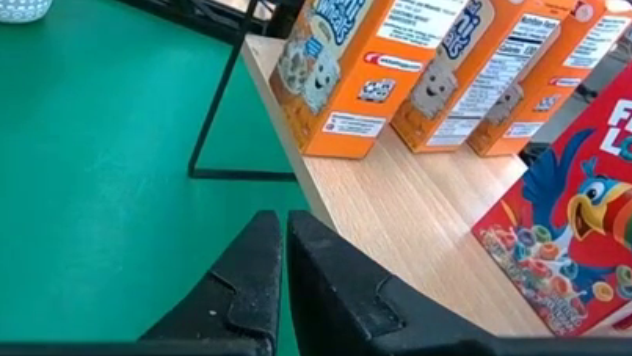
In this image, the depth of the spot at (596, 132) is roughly 25.0 cm.
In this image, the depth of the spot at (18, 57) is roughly 46.2 cm.
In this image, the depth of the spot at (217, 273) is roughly 7.5 cm.
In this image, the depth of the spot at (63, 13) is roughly 55.0 cm.
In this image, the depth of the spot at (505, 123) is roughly 36.2 cm.
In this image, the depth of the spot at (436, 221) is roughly 29.8 cm.
